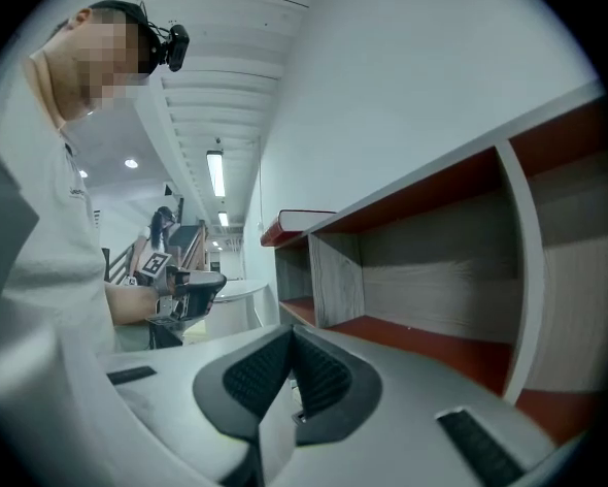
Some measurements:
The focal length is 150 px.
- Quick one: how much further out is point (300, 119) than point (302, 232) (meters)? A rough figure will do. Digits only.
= 0.31
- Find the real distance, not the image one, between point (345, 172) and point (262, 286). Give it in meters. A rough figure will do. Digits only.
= 0.97
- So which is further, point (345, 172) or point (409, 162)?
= point (345, 172)
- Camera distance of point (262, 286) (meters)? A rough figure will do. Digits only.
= 1.11
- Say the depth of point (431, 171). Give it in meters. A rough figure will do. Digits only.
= 0.11
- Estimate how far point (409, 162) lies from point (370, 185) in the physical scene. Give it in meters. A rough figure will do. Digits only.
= 0.10
